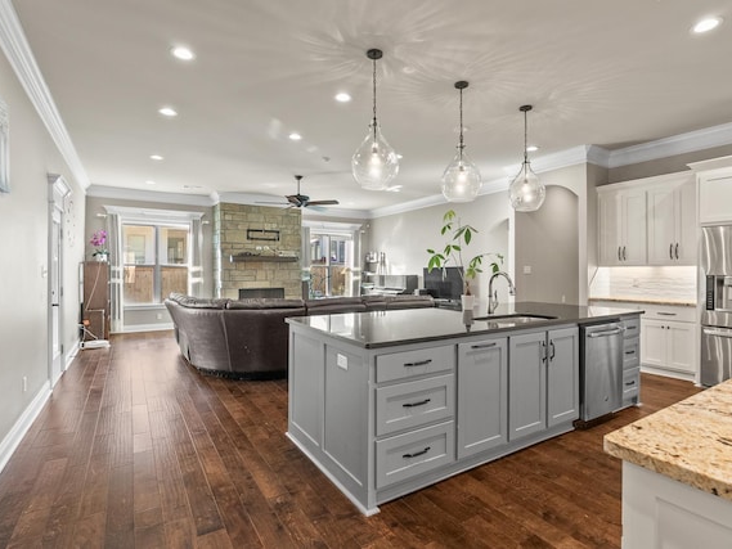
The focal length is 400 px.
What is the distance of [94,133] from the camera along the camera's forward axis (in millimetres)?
4918

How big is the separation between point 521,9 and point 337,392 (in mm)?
2633

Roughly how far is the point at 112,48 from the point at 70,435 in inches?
116

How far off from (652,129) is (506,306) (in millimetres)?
2841

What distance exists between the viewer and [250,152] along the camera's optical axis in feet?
18.5

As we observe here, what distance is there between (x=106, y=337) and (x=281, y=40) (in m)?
6.15

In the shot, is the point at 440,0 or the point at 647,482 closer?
the point at 647,482

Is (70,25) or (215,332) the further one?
(215,332)

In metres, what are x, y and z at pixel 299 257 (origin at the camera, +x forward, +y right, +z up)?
(9.45, -1.55, 0.39)

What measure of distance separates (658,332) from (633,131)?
2397 mm

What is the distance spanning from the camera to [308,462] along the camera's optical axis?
2.71m

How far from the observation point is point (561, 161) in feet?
18.0

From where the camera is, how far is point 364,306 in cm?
500

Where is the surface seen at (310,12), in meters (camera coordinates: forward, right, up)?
(2.55, -0.35, 1.66)

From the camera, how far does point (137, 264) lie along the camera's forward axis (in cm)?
858

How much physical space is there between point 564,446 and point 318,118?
12.5ft

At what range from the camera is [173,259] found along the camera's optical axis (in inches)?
351

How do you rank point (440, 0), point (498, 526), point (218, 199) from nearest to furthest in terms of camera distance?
point (498, 526)
point (440, 0)
point (218, 199)

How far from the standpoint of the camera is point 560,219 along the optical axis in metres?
6.24

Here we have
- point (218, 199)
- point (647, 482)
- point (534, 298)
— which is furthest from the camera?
point (218, 199)

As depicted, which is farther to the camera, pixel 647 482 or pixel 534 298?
pixel 534 298

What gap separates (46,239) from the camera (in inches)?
165

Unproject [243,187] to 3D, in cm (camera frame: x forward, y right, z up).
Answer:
(798, -239, 172)
